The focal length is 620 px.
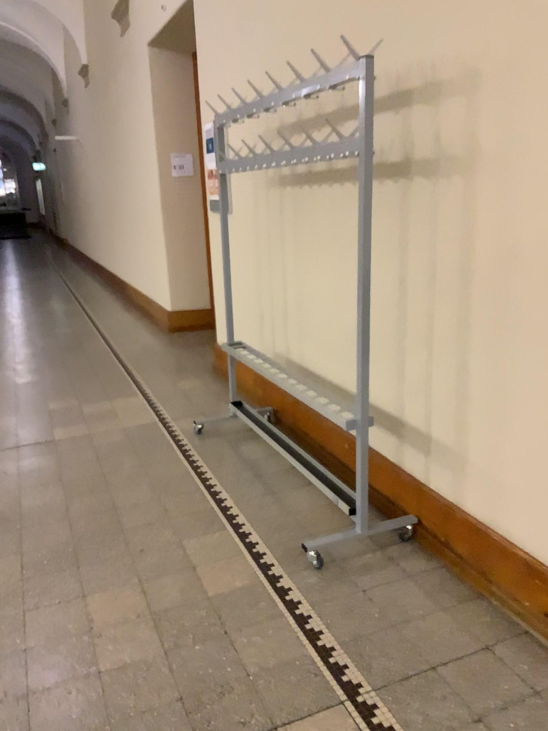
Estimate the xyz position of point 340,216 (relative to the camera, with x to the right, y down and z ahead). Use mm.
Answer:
(305, -680, 2817)

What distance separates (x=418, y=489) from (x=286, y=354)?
137 cm

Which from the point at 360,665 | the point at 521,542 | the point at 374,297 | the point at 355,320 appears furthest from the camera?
the point at 374,297

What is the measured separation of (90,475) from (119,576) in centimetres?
93

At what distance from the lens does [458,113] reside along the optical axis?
197cm

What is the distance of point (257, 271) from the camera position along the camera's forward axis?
154 inches

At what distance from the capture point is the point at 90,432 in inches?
144

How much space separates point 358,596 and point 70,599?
3.27ft

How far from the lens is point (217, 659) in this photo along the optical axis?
1862 mm

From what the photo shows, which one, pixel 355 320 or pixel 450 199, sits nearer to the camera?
pixel 450 199

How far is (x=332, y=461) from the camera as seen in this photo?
3070 mm

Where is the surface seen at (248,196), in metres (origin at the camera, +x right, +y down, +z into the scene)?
(-0.16, -1.06, 3.87)

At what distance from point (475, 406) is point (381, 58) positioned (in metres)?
1.36

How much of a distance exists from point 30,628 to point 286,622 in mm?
838

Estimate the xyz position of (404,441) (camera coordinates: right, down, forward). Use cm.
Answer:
(54, 31, 255)

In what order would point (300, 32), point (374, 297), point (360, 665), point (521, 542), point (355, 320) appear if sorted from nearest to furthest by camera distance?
point (360, 665), point (521, 542), point (355, 320), point (374, 297), point (300, 32)

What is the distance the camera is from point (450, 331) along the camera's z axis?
2.17 m

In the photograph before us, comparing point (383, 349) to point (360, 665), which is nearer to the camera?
point (360, 665)

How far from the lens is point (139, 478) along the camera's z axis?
10.0 feet

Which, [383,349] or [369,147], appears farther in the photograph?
[383,349]

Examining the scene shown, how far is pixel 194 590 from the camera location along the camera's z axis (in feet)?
7.16

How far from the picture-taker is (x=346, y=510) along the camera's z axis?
2.58 m

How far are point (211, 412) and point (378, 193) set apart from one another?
6.28 feet
